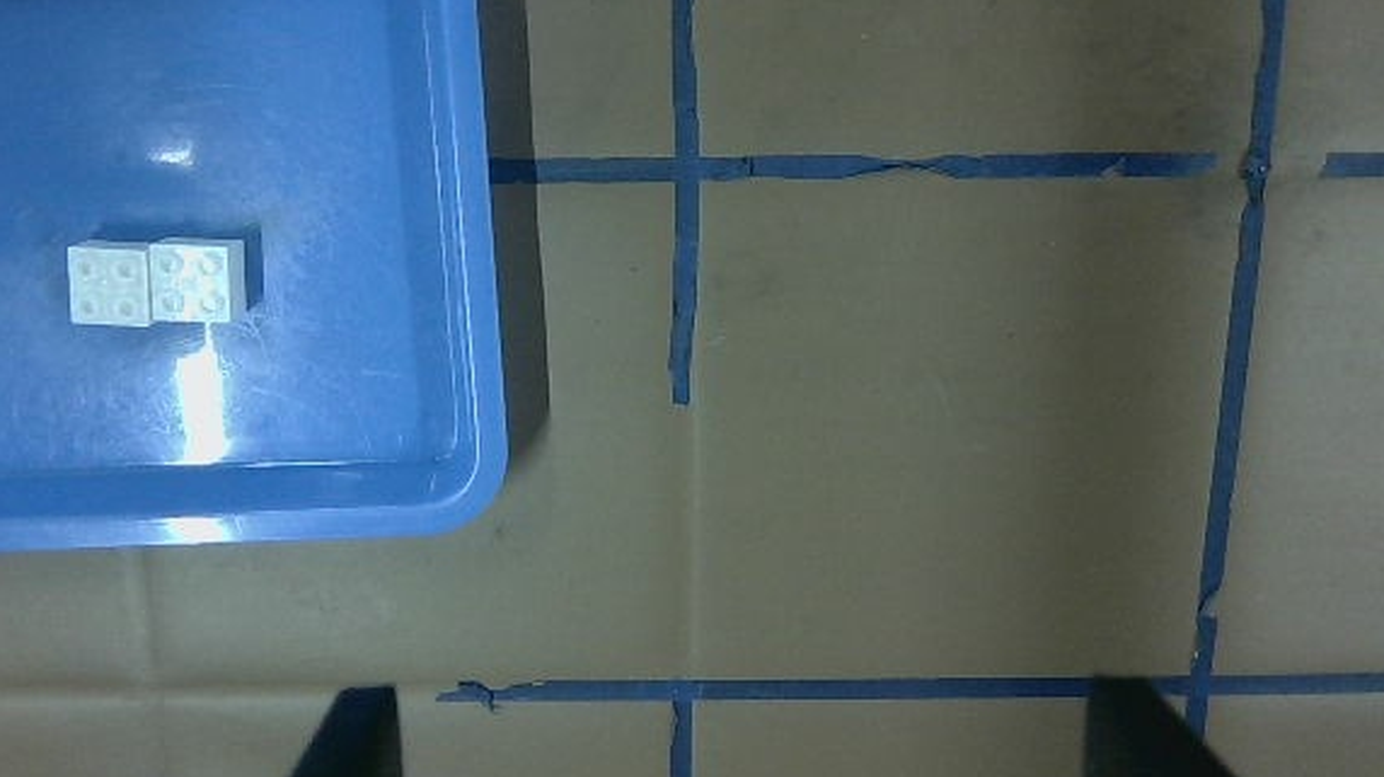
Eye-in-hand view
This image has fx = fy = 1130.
The white block at (107, 274) is roughly three centimetres across.
The white block at (107, 274) lies at roughly forty-six centimetres from the camera.
